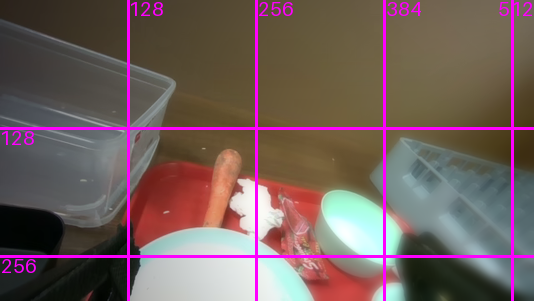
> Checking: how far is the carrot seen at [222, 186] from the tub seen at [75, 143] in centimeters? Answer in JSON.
{"result_cm": 16.0}
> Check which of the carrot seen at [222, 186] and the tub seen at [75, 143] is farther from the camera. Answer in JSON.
{"result": "carrot"}
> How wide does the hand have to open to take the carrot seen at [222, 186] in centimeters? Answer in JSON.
{"result_cm": 2.5}
